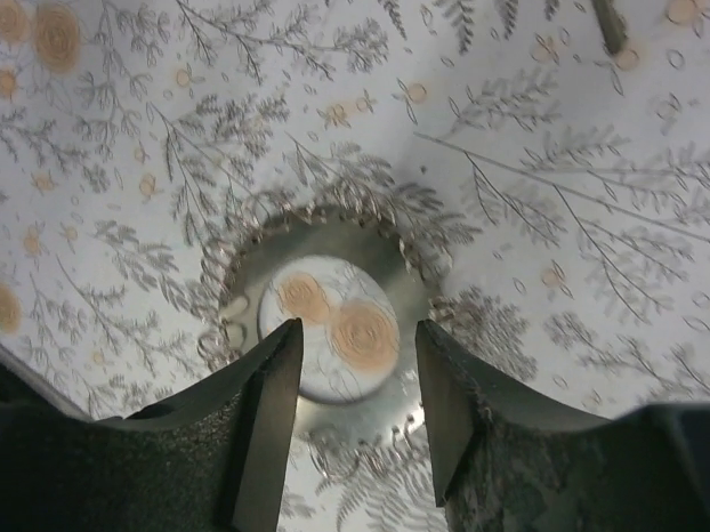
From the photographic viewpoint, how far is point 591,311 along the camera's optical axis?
0.204 m

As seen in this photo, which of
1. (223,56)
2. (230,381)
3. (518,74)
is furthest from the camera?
(223,56)

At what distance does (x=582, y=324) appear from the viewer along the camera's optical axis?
207mm

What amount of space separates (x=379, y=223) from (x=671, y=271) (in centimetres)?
13.4

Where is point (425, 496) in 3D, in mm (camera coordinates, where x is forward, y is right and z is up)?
(251, 40, -131)

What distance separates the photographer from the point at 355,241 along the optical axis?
237 mm

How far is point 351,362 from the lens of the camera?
251 mm

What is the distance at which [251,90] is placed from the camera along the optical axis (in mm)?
241

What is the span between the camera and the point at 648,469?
3.6 cm

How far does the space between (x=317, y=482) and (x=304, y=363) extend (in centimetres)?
7.8

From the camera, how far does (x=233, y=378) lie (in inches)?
3.77

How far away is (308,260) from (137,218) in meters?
0.119

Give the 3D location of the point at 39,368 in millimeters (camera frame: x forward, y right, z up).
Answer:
(341, -241, -78)

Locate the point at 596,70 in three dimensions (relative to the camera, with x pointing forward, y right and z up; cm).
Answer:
(18.7, 10.2, 8.3)

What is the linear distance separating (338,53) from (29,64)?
0.212 m

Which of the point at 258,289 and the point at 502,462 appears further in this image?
the point at 258,289

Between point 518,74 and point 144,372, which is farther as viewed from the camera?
point 144,372

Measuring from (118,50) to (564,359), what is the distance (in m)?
0.300

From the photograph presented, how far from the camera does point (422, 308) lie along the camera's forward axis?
231mm

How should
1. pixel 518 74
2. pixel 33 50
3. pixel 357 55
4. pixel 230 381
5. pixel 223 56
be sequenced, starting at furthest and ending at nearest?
pixel 33 50, pixel 223 56, pixel 357 55, pixel 518 74, pixel 230 381

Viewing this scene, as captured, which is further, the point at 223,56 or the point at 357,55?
the point at 223,56

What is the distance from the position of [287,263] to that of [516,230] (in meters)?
0.123

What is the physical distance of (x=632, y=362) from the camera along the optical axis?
0.202m
